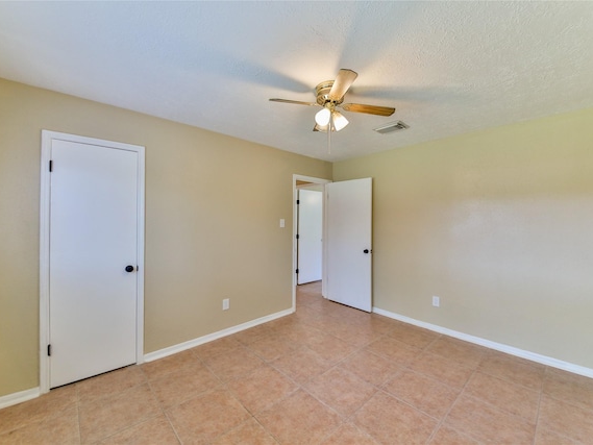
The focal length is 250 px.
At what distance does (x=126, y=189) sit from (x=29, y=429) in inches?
70.3

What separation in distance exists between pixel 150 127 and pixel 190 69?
1028 millimetres

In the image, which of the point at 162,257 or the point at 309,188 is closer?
the point at 162,257

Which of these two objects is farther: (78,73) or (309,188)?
(309,188)

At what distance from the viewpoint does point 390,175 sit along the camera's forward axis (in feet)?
11.8

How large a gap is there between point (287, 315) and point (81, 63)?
3.35 metres

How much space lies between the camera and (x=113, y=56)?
1597mm

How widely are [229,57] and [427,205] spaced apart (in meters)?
2.77

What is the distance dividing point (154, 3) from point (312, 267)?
5.01 meters

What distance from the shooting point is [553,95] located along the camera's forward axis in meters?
2.01

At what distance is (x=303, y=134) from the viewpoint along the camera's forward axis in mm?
2948

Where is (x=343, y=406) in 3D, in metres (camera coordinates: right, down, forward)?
(0.35, 1.36, 1.87)

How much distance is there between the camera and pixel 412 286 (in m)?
3.36

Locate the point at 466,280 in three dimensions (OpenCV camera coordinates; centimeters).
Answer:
(196, 67, 291)

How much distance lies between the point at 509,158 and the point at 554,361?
1.99 metres

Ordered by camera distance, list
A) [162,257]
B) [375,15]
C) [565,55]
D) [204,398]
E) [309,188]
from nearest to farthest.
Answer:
[375,15] → [565,55] → [204,398] → [162,257] → [309,188]

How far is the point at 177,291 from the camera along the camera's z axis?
2.64 metres

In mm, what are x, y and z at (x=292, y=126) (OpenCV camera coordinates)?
(-43, -1016, 2684)

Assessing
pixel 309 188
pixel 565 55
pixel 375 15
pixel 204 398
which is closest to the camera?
pixel 375 15

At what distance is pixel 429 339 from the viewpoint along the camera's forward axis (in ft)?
9.60

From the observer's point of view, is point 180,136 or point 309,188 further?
point 309,188

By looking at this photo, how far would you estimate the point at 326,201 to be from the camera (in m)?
4.31

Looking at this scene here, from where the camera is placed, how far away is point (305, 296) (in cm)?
456
